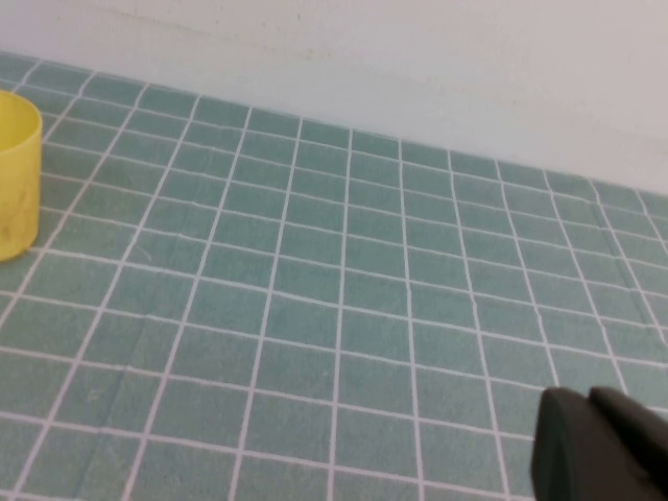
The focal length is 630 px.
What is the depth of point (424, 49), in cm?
59.9
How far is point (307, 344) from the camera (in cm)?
41.4
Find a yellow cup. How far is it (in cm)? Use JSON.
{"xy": [16, 172], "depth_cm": 36.4}
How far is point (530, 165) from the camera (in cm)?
67.3
